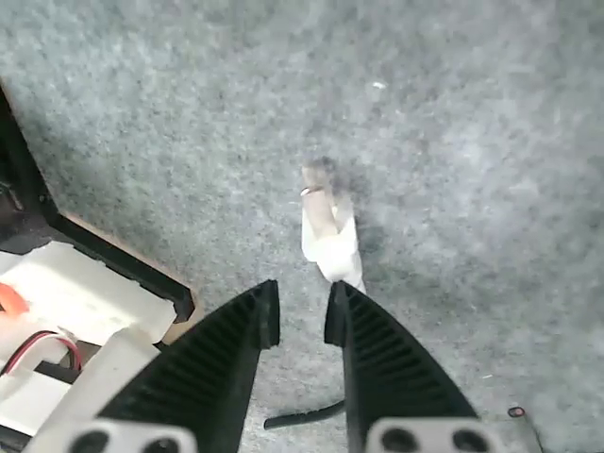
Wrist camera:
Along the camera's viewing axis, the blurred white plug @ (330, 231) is 128 mm out.
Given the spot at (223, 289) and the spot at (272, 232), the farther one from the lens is the spot at (223, 289).
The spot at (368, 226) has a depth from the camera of 128 mm.
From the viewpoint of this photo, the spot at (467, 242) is 122 mm away.
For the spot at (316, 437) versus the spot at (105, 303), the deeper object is the spot at (316, 437).
